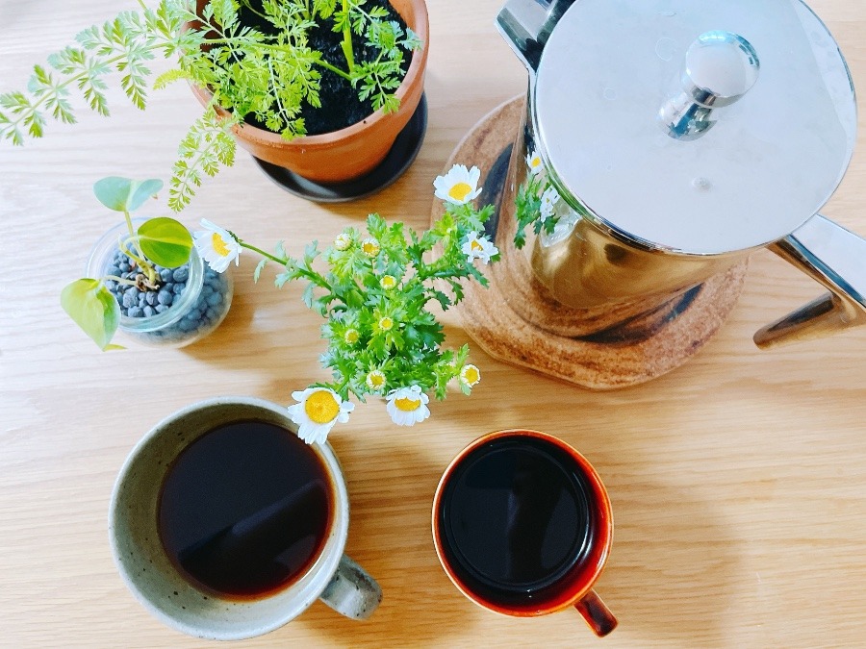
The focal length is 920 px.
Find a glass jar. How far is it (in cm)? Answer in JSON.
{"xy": [183, 305], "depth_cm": 38.4}
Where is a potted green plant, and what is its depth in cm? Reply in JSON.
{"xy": [384, 307], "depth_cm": 32.9}
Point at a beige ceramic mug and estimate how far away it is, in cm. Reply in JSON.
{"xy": [172, 580], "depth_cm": 38.5}
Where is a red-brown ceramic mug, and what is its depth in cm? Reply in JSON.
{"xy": [525, 526], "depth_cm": 40.3}
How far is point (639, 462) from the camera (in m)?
0.412
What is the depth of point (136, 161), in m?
0.429
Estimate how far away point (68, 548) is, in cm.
41.0
